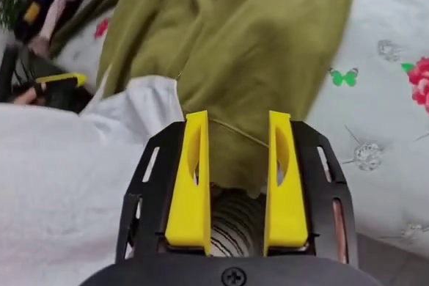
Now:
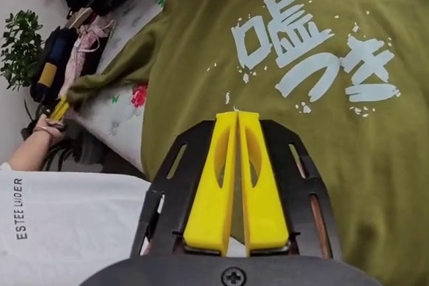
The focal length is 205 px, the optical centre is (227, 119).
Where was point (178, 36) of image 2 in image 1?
out of view
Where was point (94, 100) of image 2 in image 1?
[67, 40]
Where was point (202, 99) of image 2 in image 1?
[140, 23]
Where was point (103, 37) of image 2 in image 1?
out of view
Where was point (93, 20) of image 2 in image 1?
out of view
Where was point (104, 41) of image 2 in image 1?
out of view
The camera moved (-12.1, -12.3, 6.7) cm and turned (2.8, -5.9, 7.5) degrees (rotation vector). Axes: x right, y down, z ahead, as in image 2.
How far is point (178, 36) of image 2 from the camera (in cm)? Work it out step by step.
Match in image 1: out of view, so can't triangulate
Estimated depth ≈ 39.0 cm
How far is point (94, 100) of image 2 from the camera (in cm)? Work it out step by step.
Match in image 1: (67, 40)
Lens distortion: too large to triangulate
Estimated depth ≈ 59.7 cm
